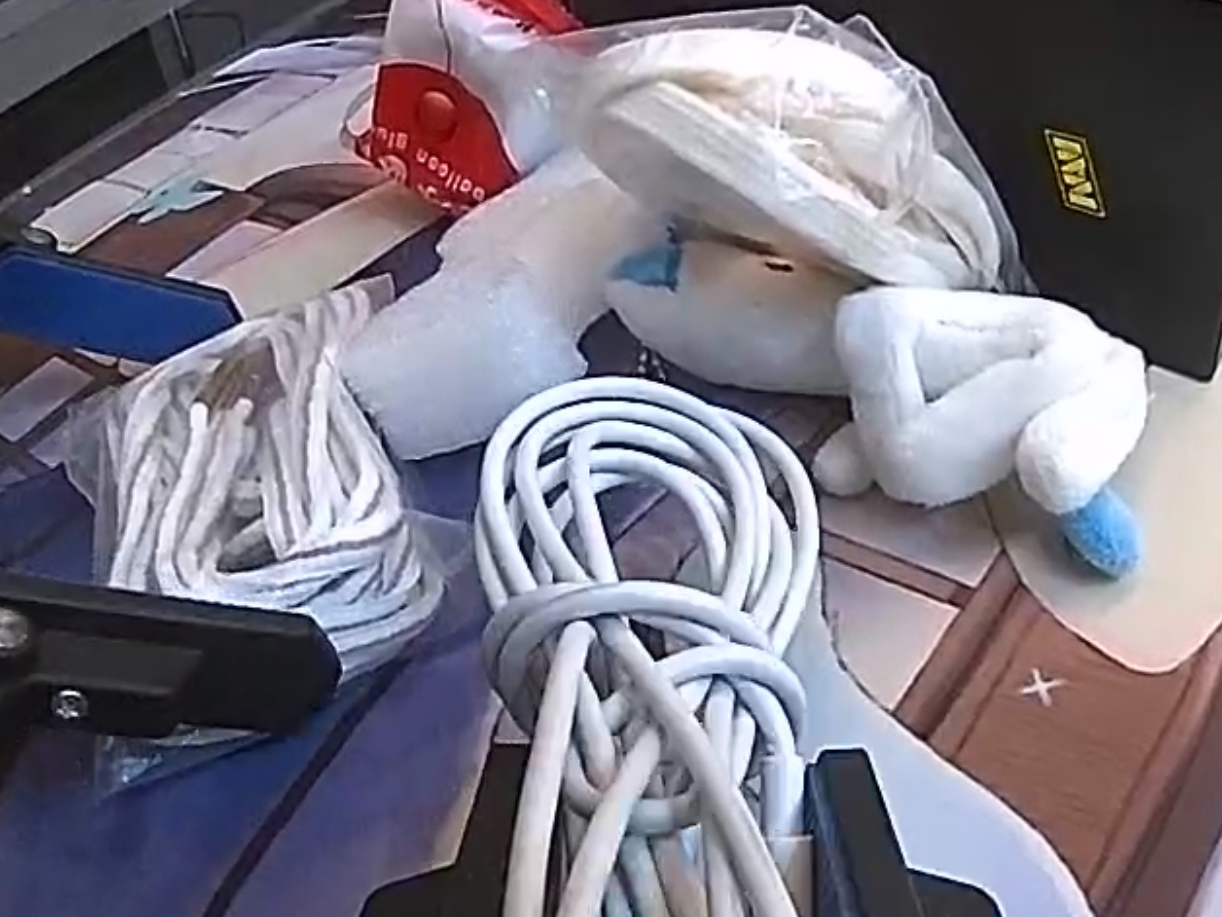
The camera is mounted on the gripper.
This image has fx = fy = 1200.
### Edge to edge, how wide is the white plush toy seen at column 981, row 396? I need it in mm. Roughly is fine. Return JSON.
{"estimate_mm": 31}

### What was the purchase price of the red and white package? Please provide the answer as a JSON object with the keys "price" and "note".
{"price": null, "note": "The purchase price cannot be determined from the photograph."}

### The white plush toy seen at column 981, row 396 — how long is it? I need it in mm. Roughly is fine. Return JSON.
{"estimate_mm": 46}

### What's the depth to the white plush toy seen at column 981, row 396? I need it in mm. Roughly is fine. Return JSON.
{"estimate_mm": 173}

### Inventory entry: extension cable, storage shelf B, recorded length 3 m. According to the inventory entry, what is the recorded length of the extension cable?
The recorded length of the extension cable is 3 m.

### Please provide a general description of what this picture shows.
The picture shows a cluttered surface with a colourful illustrated covering, on which several mostly white items lie beyond a dark gripper.

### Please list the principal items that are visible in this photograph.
The visible items include a coiled cable, a bag of white cords, soft white plush material with blue parts, a red and white package, and a black object with a yellow emblem.

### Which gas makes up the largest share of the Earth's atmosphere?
Nitrogen makes up the largest share of the Earth's atmosphere.

